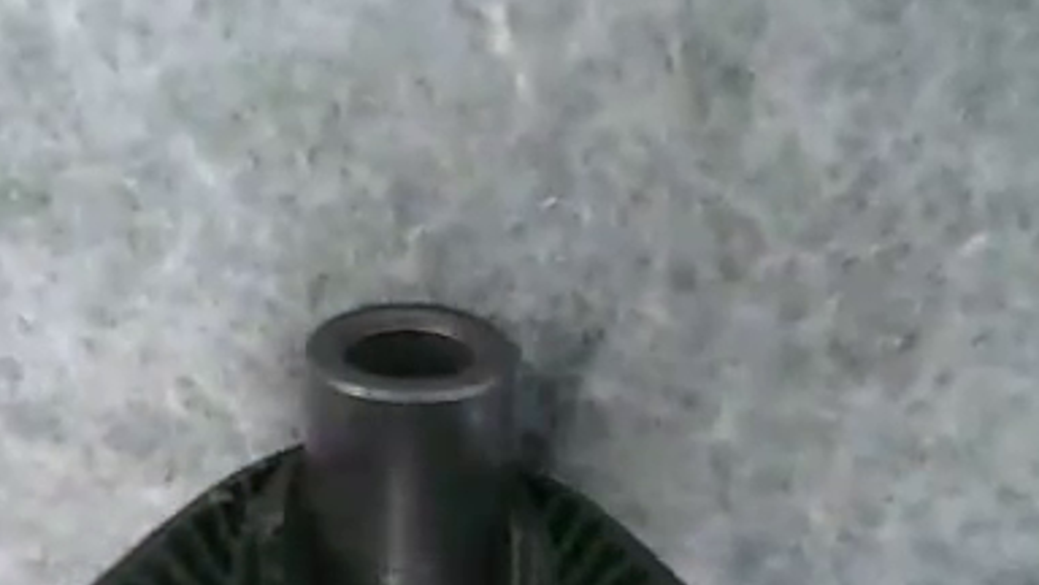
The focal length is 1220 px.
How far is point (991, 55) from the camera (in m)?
0.114
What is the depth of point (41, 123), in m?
0.117
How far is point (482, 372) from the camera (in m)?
0.108
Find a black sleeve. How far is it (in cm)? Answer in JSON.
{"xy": [409, 434], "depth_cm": 10.5}
